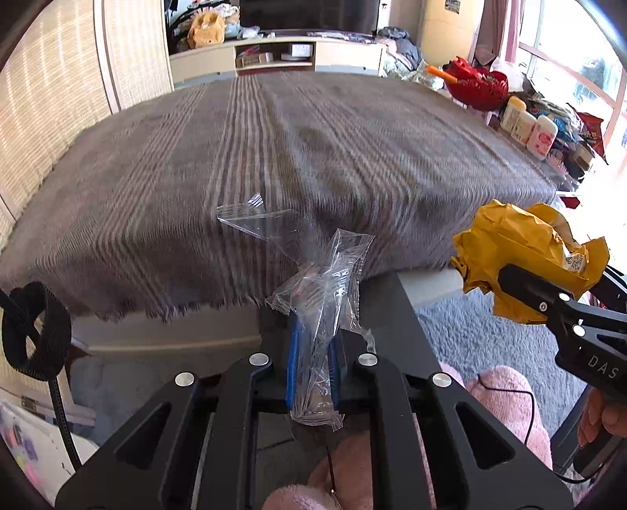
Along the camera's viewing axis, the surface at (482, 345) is 48.6 cm out.
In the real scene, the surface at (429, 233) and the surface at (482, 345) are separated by 47.5 cm, point to point.
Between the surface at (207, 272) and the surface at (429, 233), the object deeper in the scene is the surface at (429, 233).
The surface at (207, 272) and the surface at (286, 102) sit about 28.3 cm from each other.
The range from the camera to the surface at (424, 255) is 28.8 cm.
